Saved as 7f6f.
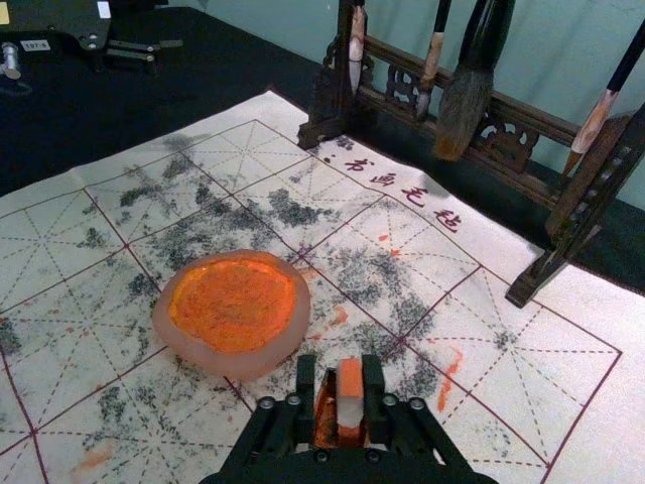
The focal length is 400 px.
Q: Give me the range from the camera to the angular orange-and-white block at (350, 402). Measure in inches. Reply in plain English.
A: The depth is 6 inches.
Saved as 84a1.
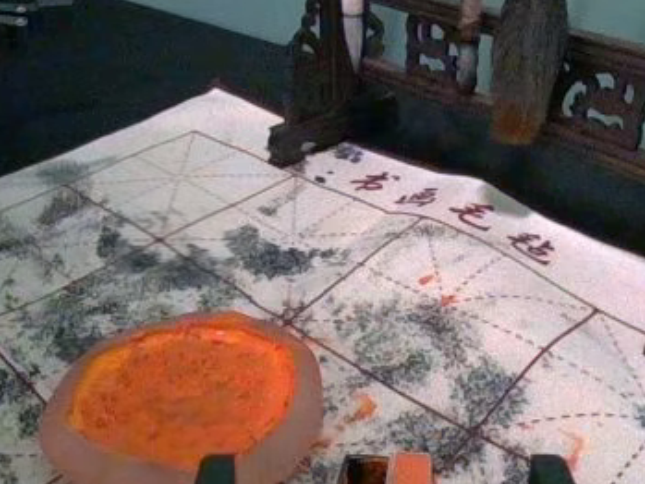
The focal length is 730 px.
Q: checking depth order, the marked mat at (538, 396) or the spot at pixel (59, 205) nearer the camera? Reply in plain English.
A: The marked mat at (538, 396), it seems.
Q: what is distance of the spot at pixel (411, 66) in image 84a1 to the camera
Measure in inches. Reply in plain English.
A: Approximately 16 inches.
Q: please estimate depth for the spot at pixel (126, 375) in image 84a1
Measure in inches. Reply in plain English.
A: About 11 inches.
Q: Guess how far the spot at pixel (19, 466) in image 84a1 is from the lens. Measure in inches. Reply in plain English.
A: Close to 10 inches.
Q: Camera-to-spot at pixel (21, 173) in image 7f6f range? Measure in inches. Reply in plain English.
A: Maybe 15 inches.
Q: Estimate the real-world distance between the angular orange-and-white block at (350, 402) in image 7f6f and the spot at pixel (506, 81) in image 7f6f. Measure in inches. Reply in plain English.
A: Best guess: 14 inches.
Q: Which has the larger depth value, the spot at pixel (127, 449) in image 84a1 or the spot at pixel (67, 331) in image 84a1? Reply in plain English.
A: The spot at pixel (67, 331) in image 84a1 is deeper.
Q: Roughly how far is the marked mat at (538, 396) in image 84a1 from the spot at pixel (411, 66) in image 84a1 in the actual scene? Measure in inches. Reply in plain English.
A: About 8 inches, straight-line.
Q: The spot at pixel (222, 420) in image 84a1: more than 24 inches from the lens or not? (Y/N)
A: N
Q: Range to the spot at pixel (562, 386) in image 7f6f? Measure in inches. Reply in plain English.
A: It's 9 inches away.
